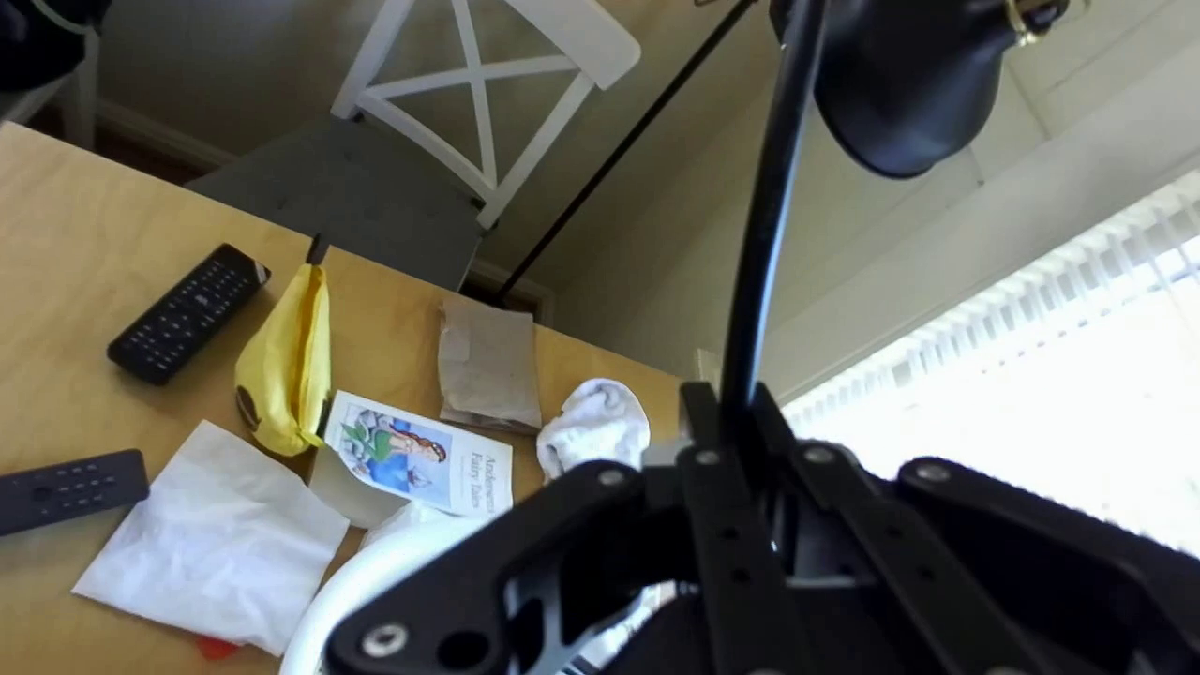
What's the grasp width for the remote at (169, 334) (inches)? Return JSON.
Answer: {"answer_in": 2.3}
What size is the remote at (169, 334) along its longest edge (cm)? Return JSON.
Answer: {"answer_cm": 16.0}
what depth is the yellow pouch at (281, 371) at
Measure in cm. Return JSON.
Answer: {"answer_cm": 63.0}
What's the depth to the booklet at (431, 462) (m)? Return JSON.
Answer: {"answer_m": 0.695}
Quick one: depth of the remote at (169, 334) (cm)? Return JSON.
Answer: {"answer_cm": 62.2}
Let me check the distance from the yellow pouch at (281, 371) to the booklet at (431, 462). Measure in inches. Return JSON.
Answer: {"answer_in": 6.6}
